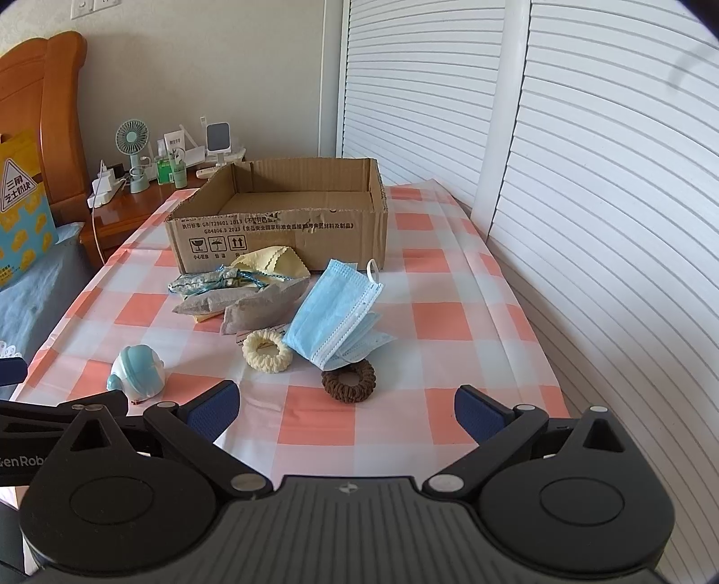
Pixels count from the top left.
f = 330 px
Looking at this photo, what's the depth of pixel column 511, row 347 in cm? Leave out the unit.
30.4
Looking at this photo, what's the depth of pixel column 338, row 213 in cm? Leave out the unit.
33.6
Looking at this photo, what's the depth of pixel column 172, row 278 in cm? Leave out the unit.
37.7
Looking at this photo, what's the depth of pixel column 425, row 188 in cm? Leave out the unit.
63.2
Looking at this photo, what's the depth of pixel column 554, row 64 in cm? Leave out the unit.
29.1
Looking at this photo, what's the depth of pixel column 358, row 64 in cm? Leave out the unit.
82.6
